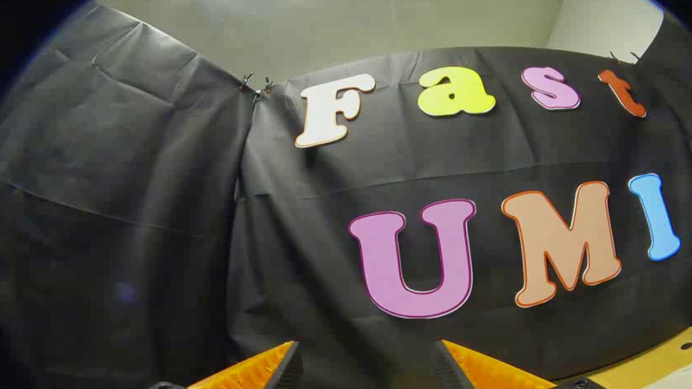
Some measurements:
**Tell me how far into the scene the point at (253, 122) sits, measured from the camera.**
Approximately 93.5 centimeters.

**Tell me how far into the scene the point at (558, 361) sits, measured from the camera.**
Approximately 36.4 centimeters.

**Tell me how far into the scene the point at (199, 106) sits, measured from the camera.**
Approximately 76.8 centimeters.

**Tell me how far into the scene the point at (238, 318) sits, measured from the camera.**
Approximately 63.5 centimeters.

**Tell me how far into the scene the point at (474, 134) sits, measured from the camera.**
Approximately 62.9 centimeters.

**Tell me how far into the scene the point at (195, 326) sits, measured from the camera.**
Approximately 53.4 centimeters.

